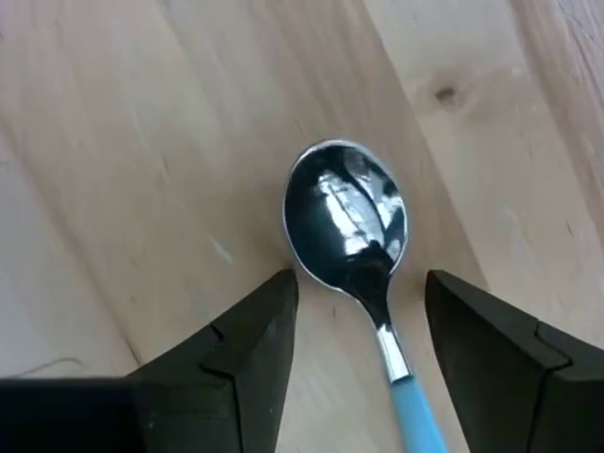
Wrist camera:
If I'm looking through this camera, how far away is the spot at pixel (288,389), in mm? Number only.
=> 123
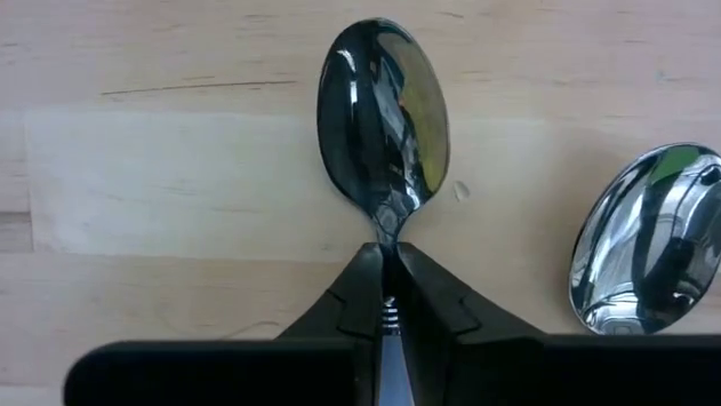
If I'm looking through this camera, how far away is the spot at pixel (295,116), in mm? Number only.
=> 116
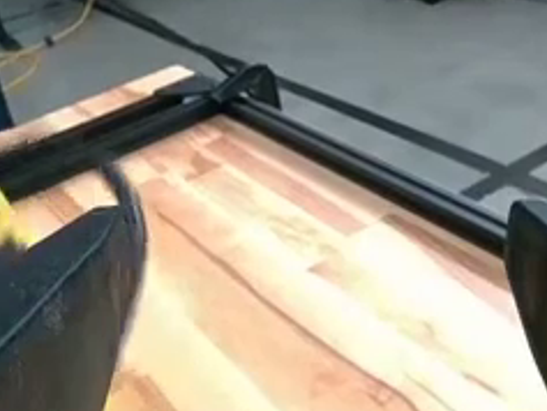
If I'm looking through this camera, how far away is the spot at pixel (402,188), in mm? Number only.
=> 594
